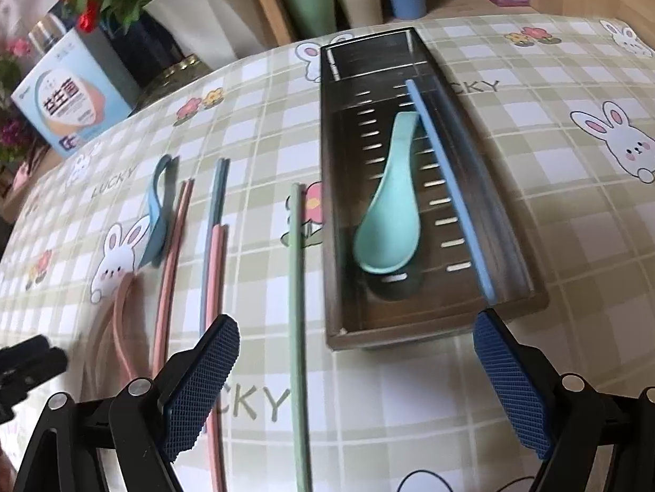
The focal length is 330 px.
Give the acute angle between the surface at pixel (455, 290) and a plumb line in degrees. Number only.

88

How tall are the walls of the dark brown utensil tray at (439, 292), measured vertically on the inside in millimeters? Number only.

40

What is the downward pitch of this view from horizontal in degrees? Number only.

55

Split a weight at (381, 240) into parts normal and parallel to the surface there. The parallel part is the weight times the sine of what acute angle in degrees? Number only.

8

